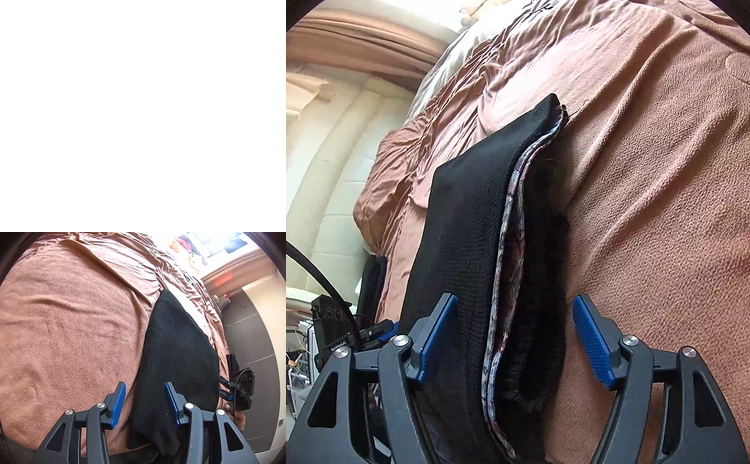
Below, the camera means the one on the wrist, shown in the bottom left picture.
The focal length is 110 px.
Operator: how about pixel <58, 401>, is it farther than 3.4 centimeters from the camera
Robot: yes
Operator: what's the real distance the folded black pants @ <178, 348> to the bed @ <71, 330>
Robot: 18.5 centimeters
Operator: What's the distance to the folded black pants @ <178, 348> from the camera position?
Robot: 20.5 centimeters
Operator: Next: the bed @ <71, 330> or pixel <155, 364>, which is closer to the camera?
Robot: the bed @ <71, 330>
Operator: What's the camera's distance to pixel <148, 375>?
Robot: 14.4 centimeters
Operator: Tell me the distance from the viewpoint to pixel <144, 280>.
Robot: 25.4 centimeters
Operator: Say how far pixel <144, 280> is from pixel <148, 375>.
Robot: 26.3 centimeters
Operator: How far apart, point to point, are pixel <110, 303> and pixel <58, 401>?
Robot: 15.9 centimeters
